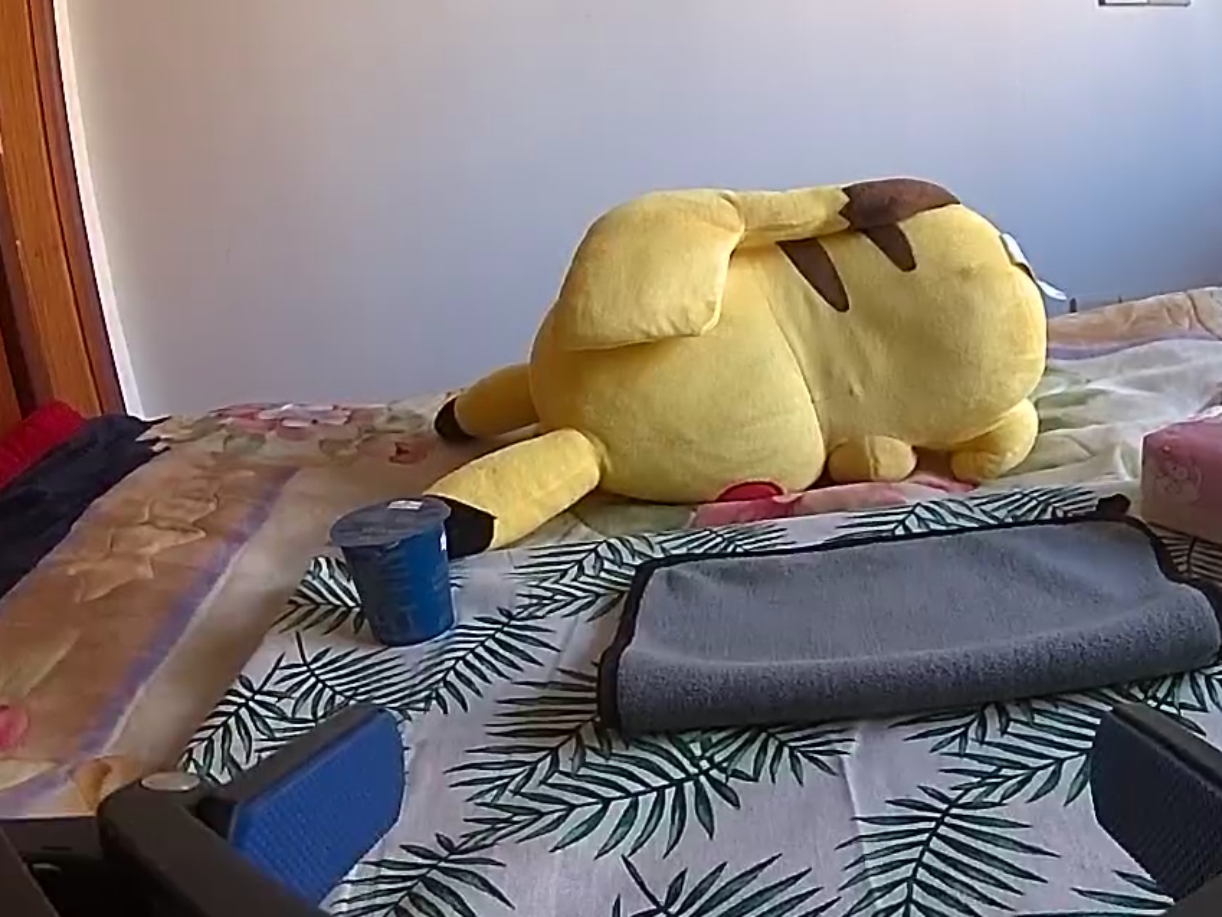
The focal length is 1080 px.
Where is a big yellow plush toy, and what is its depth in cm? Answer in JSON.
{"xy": [724, 336], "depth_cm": 74.7}
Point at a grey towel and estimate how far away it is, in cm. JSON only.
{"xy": [972, 615], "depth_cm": 52.3}
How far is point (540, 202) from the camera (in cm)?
173.7
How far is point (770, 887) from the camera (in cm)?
36.5
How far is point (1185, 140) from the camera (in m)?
1.72
